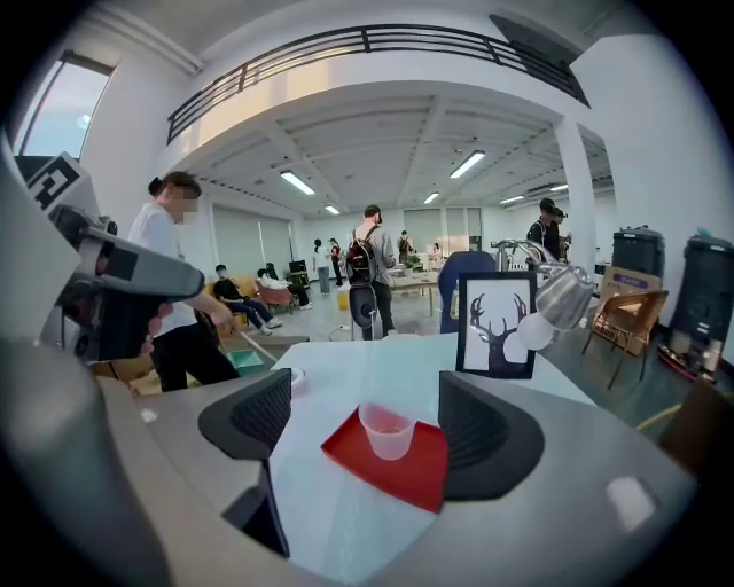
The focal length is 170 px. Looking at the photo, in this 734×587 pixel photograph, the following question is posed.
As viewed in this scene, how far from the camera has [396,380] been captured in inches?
12.08

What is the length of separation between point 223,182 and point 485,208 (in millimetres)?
6447

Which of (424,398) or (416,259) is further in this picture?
(416,259)

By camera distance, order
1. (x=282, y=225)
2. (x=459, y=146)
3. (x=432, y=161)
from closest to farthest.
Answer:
(x=459, y=146)
(x=432, y=161)
(x=282, y=225)

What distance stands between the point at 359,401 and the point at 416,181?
178.63 inches

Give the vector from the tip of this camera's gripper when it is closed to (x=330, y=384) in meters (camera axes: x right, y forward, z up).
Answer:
(-0.059, 0.205, -0.133)

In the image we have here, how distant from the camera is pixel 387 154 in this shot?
2.534 meters

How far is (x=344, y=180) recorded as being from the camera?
3503mm

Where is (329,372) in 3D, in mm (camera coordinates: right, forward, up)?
(-75, 350, -178)

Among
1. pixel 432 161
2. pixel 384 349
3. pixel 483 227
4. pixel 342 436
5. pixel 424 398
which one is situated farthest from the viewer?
pixel 483 227

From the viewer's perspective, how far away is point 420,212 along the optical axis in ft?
15.205

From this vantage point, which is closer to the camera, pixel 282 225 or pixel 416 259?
pixel 416 259

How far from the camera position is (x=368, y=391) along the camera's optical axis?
0.943 ft

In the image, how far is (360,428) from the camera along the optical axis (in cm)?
21.2

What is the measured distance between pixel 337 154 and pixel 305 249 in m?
3.435

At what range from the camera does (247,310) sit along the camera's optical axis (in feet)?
8.402

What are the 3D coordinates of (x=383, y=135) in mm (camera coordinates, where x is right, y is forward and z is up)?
(270, 1995, 2195)

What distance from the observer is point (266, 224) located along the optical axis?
4.376 m

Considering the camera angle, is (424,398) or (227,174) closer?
(424,398)

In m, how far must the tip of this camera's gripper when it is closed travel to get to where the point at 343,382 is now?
0.249

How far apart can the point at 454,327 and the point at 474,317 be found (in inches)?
27.67

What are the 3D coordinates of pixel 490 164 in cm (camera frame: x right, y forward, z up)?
(253.2, 259.6, 252.4)

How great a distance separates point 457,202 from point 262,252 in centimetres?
561.5

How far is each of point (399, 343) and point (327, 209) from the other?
17.452 ft

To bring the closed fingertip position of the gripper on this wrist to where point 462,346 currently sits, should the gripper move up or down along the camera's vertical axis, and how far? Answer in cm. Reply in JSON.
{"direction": "down", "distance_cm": 5.3}

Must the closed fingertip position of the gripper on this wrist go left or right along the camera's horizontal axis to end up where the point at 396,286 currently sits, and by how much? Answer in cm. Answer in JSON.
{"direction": "right", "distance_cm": 35.7}

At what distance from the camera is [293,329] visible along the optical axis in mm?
2772
